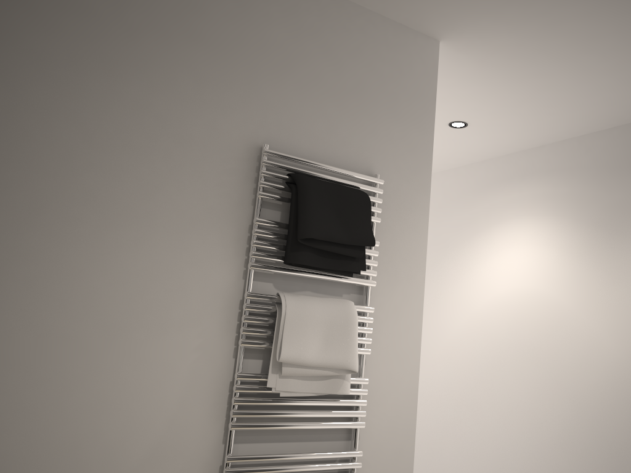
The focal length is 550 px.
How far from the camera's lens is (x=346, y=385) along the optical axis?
5.66ft

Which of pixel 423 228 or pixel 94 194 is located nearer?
pixel 94 194

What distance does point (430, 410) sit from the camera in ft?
12.1

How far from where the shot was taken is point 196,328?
1.58 metres

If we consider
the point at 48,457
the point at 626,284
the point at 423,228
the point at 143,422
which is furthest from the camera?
the point at 626,284

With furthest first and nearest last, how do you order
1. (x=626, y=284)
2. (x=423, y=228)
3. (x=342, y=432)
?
(x=626, y=284) → (x=423, y=228) → (x=342, y=432)

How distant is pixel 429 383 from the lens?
374 centimetres

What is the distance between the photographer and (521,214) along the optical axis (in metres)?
3.32

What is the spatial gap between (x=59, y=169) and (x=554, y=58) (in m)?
1.93

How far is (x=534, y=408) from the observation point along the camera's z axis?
9.88 ft

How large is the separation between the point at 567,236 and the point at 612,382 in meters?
0.79

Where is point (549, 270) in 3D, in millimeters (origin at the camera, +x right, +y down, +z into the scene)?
(1321, 295, 3085)

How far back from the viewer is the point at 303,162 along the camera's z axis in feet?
5.82

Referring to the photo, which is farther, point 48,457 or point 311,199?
point 311,199

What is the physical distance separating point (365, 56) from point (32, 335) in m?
1.42

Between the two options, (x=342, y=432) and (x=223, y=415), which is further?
(x=342, y=432)

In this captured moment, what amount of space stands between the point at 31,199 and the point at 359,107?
111cm

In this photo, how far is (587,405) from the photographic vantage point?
9.05ft

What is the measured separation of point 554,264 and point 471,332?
72 centimetres

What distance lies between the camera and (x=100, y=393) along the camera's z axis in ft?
4.70

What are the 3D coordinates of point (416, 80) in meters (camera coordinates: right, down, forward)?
(0.40, -0.54, 2.13)

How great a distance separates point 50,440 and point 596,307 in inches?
101

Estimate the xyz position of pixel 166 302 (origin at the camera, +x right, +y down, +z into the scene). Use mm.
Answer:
(-423, 236, 1545)
